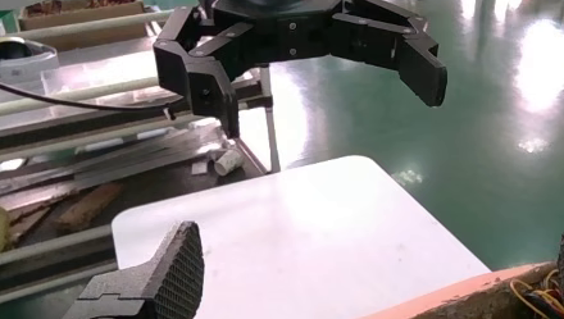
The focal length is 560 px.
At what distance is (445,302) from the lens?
482 mm

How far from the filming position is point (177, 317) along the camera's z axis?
0.126m

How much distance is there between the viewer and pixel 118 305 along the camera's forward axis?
111 mm

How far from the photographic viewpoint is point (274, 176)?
121.9cm

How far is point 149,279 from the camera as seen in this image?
121mm

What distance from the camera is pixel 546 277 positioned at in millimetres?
492

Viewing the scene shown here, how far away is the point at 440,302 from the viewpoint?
485 mm

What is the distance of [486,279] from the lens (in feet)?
1.663
